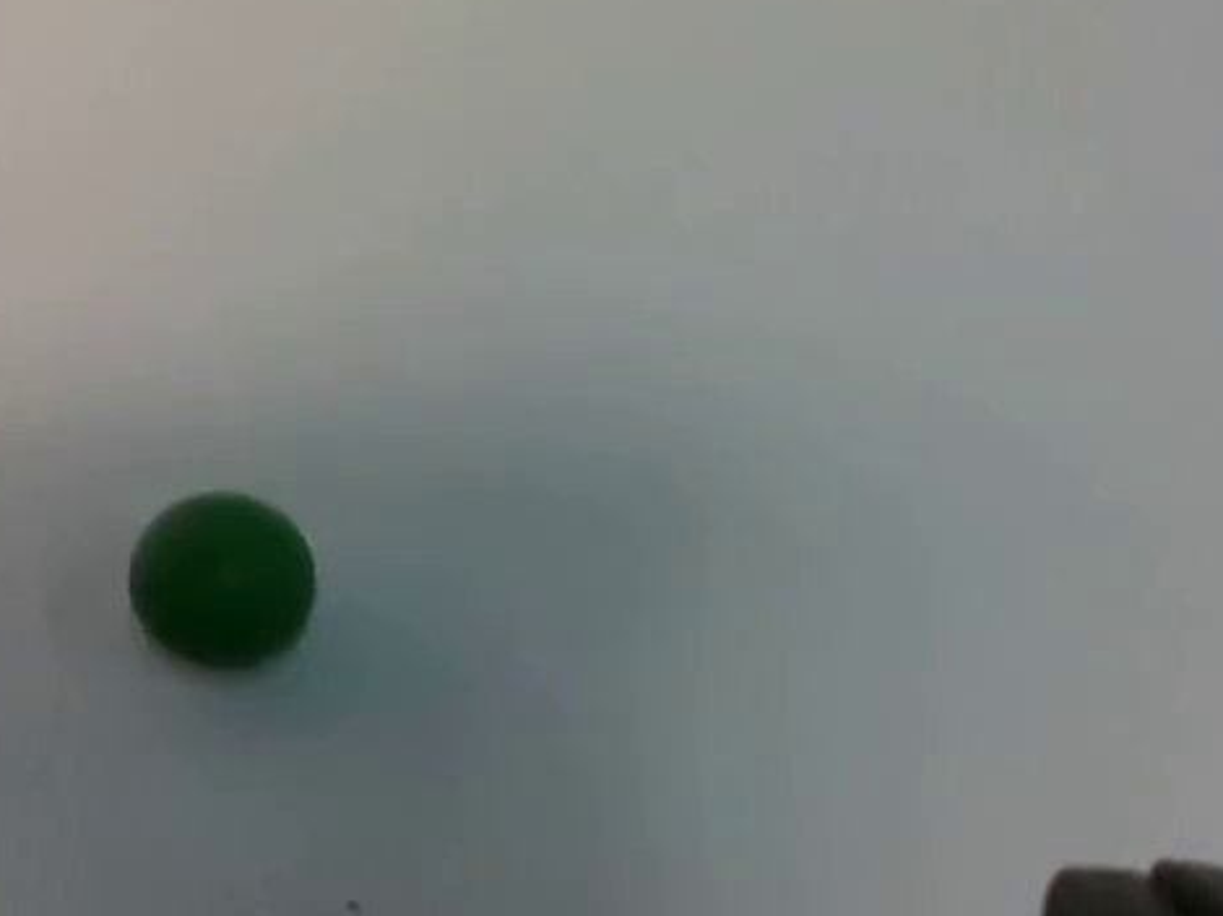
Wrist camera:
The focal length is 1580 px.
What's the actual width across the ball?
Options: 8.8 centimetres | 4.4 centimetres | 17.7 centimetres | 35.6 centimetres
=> 4.4 centimetres
